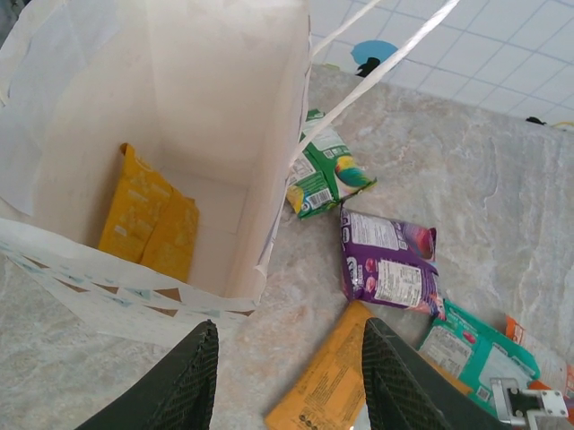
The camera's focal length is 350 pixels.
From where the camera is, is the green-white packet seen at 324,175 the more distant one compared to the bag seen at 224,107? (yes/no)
yes

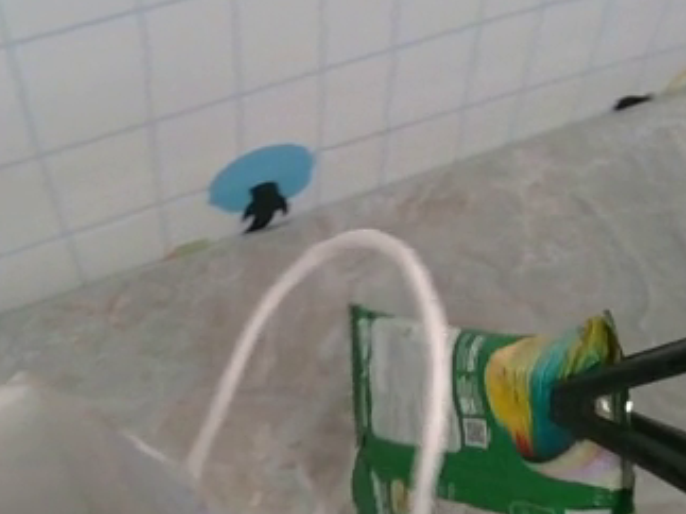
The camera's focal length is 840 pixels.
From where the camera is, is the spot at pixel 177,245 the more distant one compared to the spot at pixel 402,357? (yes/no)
yes

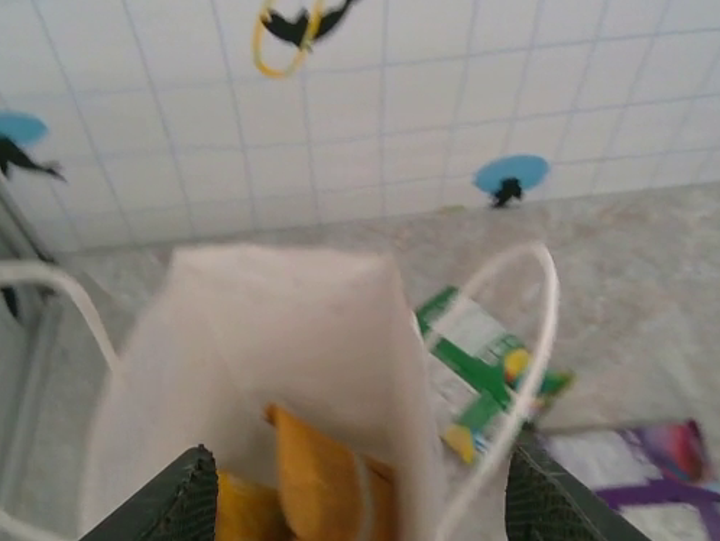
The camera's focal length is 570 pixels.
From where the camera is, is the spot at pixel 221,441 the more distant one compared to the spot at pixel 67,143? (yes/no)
no

